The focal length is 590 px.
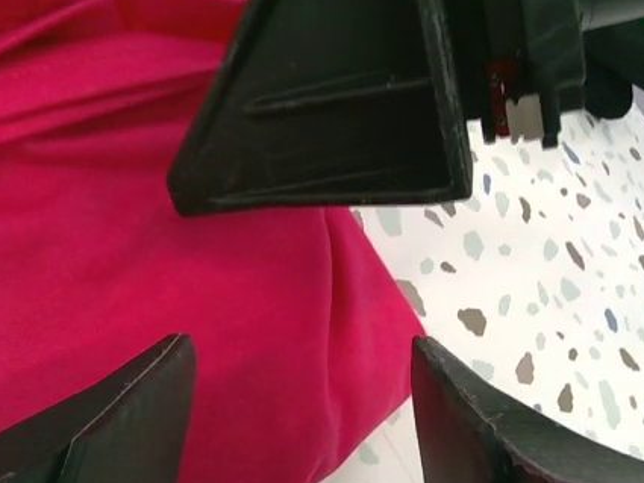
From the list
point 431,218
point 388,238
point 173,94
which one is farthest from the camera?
point 431,218

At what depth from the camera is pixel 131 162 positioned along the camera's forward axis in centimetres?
19.0

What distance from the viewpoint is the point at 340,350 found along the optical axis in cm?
19.9

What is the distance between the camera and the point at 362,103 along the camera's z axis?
0.127 metres

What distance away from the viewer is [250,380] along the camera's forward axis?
0.576ft

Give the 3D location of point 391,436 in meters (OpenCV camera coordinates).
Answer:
(0.027, 0.075, 0.224)

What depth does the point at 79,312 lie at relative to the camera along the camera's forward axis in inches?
6.56

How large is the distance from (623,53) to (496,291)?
255 millimetres

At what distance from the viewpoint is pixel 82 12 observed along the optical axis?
17.7 cm

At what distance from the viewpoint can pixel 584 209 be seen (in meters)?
0.410

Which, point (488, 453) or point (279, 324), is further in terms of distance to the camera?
point (279, 324)

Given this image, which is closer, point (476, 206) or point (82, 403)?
point (82, 403)

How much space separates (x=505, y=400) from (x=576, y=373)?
24.4 centimetres

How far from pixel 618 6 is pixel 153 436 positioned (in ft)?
0.418

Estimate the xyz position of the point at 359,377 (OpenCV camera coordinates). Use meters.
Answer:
(0.013, 0.045, 0.196)

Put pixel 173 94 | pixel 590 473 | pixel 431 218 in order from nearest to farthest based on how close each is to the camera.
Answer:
1. pixel 590 473
2. pixel 173 94
3. pixel 431 218

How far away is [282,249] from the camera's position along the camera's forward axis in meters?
0.197

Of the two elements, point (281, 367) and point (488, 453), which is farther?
point (281, 367)

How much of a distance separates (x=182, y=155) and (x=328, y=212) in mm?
83

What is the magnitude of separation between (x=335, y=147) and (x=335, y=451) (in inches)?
4.05

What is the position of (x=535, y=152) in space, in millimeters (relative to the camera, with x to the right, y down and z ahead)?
(148, -62, 406)

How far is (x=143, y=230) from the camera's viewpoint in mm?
185

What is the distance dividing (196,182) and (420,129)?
0.058 meters
